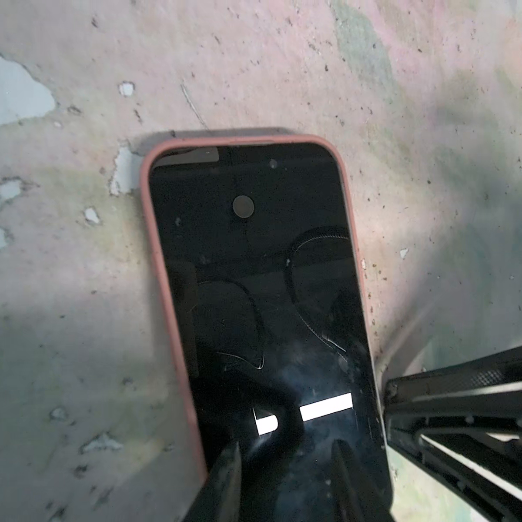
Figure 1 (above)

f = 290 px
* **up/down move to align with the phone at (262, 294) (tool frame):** Up 3.7 centimeters
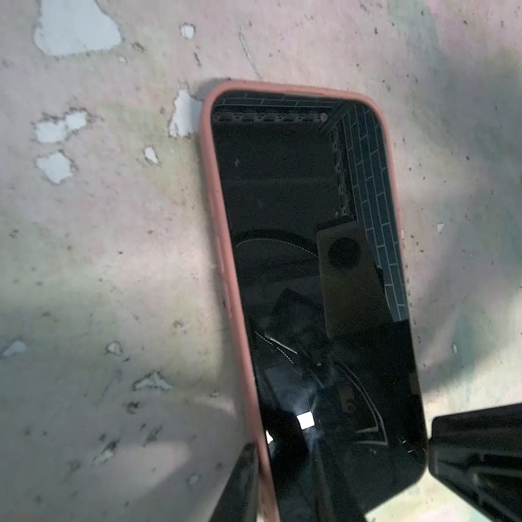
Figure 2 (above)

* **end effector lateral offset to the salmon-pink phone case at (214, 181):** Left 2.2 centimeters
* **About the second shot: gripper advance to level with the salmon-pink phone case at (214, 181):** 3.8 centimeters
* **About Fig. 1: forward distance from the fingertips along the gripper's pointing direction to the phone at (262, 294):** 3.3 centimeters
